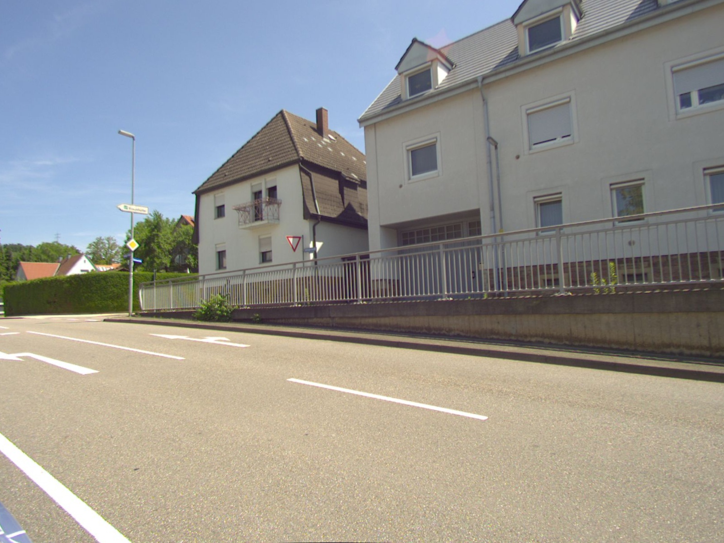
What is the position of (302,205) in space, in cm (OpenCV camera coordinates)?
(-278, -302, 2101)

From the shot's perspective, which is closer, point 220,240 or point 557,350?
point 557,350

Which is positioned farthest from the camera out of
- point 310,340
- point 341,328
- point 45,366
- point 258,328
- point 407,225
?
point 407,225

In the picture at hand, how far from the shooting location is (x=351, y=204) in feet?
78.0

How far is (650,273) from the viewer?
521 inches

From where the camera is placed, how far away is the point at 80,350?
986 centimetres

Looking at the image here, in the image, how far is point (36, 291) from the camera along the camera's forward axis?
32.3 m

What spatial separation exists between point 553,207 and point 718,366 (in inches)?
363

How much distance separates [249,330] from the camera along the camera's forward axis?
12841 millimetres

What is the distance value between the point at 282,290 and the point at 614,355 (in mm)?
16422

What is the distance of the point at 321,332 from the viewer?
11.5 metres

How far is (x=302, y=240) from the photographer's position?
23.2 m

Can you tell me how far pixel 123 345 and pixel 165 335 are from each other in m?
2.60

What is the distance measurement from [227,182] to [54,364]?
17386 mm

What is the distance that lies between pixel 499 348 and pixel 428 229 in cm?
1095

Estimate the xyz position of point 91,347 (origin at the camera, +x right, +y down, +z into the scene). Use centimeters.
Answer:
(-628, 172, 1015)

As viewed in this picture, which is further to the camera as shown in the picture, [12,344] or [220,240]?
[220,240]

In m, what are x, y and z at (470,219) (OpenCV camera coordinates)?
(4.25, -2.00, 17.98)

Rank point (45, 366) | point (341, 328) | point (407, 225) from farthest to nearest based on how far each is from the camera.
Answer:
point (407, 225) → point (341, 328) → point (45, 366)

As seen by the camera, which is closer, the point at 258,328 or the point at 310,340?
the point at 310,340

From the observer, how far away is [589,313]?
8.37 metres

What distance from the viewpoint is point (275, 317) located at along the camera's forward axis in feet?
44.7

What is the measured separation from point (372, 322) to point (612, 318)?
17.3 ft
